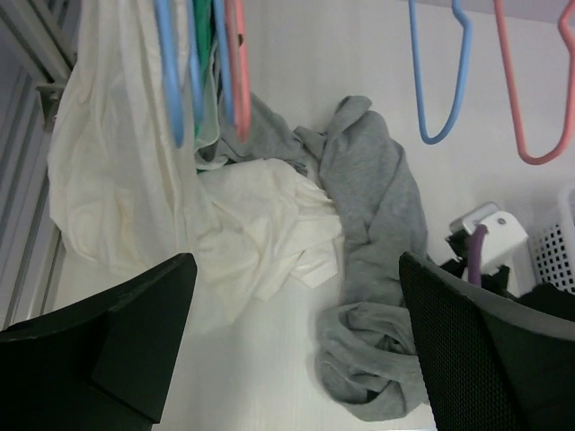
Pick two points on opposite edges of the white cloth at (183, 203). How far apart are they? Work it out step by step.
True size ~ 32.7 cm
Endpoints: (78, 57), (251, 297)
Apparent size = sqrt((251 - 78)**2 + (297 - 57)**2) = 296 px
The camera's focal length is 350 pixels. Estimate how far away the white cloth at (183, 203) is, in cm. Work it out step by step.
Depth = focal length * true size / apparent size = 350 * 32.7 / 296 = 38.7 cm
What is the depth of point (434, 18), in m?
0.652
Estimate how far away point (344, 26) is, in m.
0.610
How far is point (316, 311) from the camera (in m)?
0.437
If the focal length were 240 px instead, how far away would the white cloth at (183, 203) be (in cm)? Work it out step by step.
Depth = focal length * true size / apparent size = 240 * 32.7 / 296 = 26.5 cm
